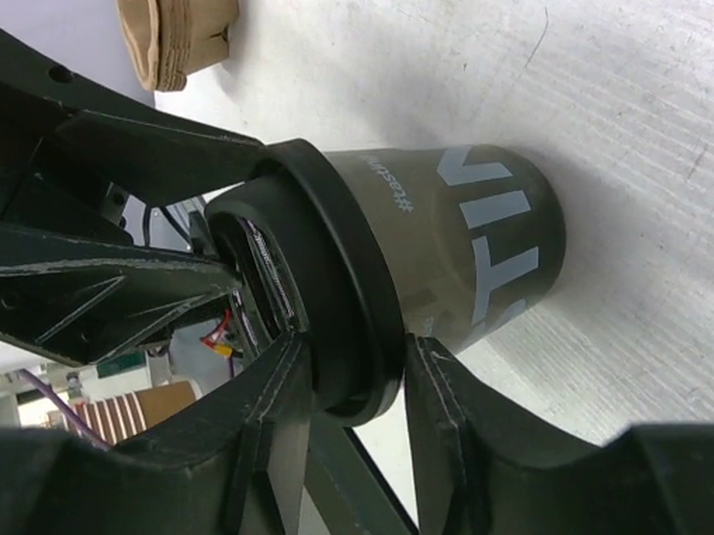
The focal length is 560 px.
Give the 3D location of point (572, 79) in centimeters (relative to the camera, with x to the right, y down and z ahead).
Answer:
(7.1, -6.2, 17.9)

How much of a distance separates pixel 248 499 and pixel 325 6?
0.28 metres

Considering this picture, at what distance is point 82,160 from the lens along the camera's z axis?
219 mm

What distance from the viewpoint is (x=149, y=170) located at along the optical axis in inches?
8.58

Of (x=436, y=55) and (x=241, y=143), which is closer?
(x=241, y=143)

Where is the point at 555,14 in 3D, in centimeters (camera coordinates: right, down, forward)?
(6.6, -8.3, 17.9)

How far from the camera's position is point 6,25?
1.950 feet

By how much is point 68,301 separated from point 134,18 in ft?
1.08

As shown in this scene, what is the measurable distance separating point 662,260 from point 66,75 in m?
0.21

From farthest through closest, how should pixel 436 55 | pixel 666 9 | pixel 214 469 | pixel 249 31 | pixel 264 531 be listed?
pixel 249 31
pixel 436 55
pixel 666 9
pixel 264 531
pixel 214 469

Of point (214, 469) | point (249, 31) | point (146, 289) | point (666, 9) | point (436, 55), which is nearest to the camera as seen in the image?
point (214, 469)

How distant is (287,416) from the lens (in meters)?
0.11

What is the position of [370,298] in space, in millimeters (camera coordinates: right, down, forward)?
(3, 7, 136)

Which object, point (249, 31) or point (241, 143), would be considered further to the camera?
point (249, 31)

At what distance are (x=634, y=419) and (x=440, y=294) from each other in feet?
0.30

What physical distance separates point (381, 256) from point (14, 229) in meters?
0.11

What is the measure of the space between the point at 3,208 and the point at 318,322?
5.40 inches

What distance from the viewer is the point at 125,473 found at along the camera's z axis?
0.138 ft

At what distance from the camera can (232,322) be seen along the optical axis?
0.57 m

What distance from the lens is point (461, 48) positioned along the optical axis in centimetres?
21.8

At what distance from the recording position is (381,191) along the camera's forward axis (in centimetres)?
15.2

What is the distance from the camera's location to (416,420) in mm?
122

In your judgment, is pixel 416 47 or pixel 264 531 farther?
pixel 416 47
